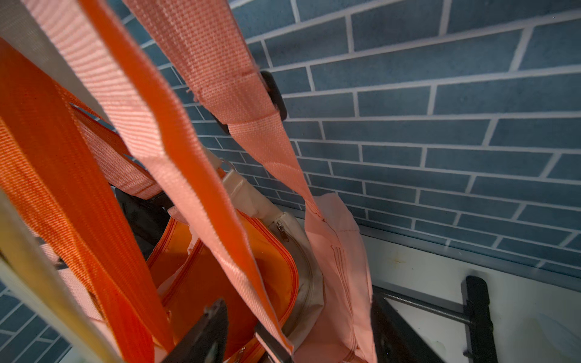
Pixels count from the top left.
As viewed by the camera, the gripper fingers sit, relative to the pink strap seen at <194, 31>, on the right.
Decreasing the gripper's distance from the orange strap seen at <118, 73> requires a lateral move to the left.
Gripper direction (vertical, image) to get closer to the orange strap seen at <118, 73>: up.
